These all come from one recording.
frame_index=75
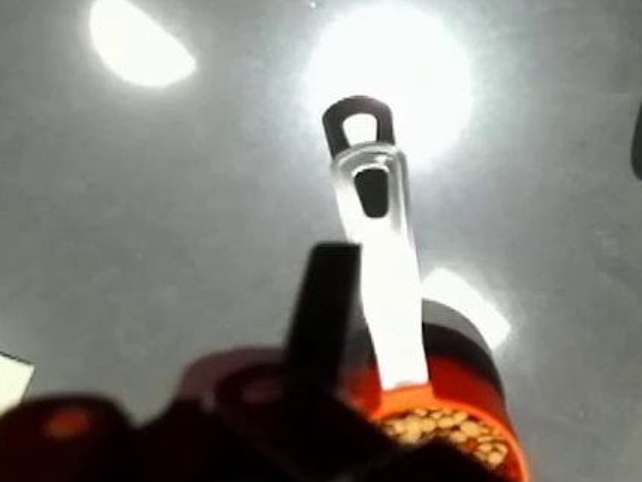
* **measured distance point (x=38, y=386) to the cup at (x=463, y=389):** 12.6 centimeters.
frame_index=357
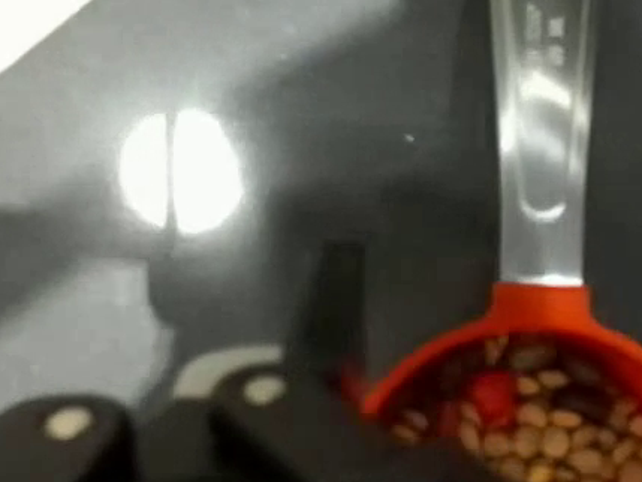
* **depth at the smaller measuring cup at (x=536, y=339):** 17.8 centimeters.
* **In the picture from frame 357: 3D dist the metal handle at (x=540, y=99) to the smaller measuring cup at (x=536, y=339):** 4.1 centimeters.
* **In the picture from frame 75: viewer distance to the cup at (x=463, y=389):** 31.9 centimeters.
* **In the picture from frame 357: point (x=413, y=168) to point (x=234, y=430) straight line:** 9.3 centimeters.
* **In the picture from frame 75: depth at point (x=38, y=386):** 34.1 centimeters.
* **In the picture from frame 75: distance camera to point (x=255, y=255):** 32.4 centimeters.
